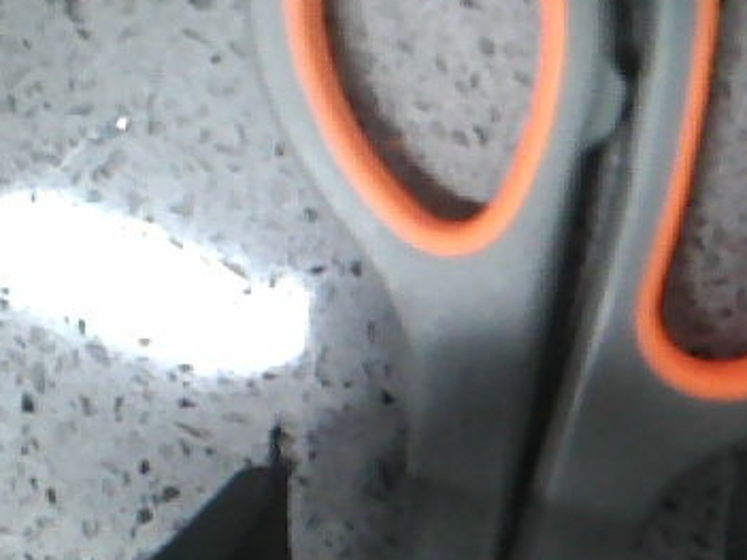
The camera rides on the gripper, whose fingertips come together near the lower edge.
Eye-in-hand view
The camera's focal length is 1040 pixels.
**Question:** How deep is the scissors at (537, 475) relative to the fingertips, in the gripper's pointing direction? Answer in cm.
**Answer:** 0.6 centimeters

